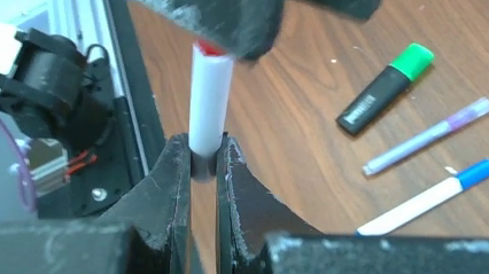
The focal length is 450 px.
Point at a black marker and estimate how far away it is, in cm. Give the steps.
Position in the image: (408, 67)
Opposite edges: (344, 129), (425, 48)
Span in the image = √((425 - 344)² + (129 - 48)²) = 115 px
Actual span ≈ 10.6 cm
Depth = focal length · actual span / span in the image = 450 · 10.6 / 115 = 41.5 cm
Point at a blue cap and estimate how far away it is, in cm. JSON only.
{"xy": [471, 175], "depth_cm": 35.2}
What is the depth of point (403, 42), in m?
0.443
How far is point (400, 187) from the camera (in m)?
0.376
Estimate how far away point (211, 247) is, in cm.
41.1
